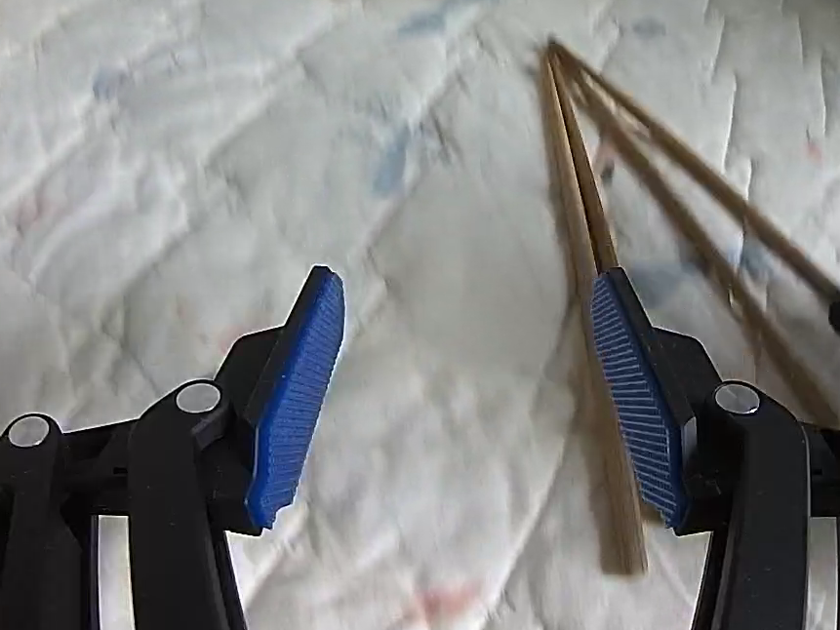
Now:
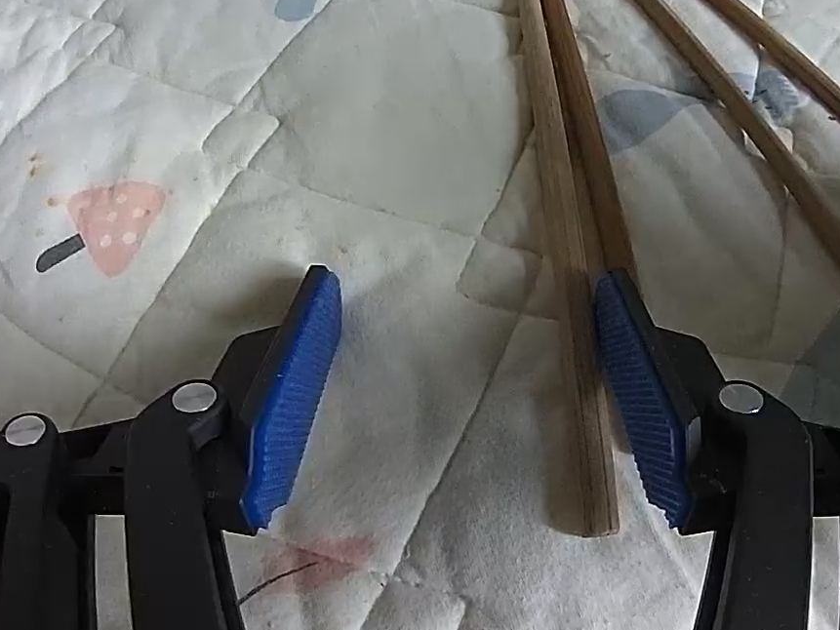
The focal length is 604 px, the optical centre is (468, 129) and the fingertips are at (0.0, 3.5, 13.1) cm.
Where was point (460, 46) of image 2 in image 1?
[522, 227]
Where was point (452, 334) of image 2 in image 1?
[530, 445]
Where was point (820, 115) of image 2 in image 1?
[788, 279]
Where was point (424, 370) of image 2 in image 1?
[514, 470]
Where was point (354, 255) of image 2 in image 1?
[457, 388]
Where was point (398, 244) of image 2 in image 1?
[487, 380]
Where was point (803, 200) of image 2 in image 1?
[773, 348]
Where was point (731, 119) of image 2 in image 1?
[721, 286]
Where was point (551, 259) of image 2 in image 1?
[592, 390]
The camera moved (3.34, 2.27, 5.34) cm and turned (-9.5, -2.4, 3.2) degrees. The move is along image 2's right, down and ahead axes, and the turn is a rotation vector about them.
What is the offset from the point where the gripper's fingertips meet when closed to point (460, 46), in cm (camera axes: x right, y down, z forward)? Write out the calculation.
Same point in image 1: (522, 227)
Lens distortion: small
Corrected for the turn = (522, 227) rotated by (9.5, 2.4, -3.2) degrees = (549, 122)
Disparity in x = 549 - 460 = 89 px
Pixels from centre = 549 - 468 = 81 px
Depth = (focal length · move right - pixels from centre · move ahead) / disparity = (604 · 3.34 - 81 · 5.34) / 89 = (2017.36 - 432.54) / 89 = 1584.82 / 89 = 17.8 cm
Right of the camera = (x - centre x) · depth / focal length = (460 - 468) · 17.8 / 604 = -0.2 cm
Down from the camera = (y - centre y) · depth / focal length = (46 - 129) · 17.8 / 604 = -2.4 cm
Offset = (right, down, depth) - fingertips = (-0.2, -2.4, 17.8) - (0.0, 3.5, 13.1) = (-0.2, -5.9, 4.7) cm
Would closing now pinch that exact spot? no
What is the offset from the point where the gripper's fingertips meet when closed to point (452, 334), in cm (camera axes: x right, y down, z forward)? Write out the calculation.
Same point in image 1: (530, 445)
Lens distortion: too large to triangulate
Depth by eye ≈ 12.2 cm
Right of the camera ≈ -0.3 cm
Down from the camera ≈ 4.3 cm
Offset = (right, down, depth) - fingertips = (-0.3, 4.3, 12.2) - (0.0, 3.5, 13.1) = (-0.3, 0.8, -0.9) cm
Would closing now pinch that exact spot? yes
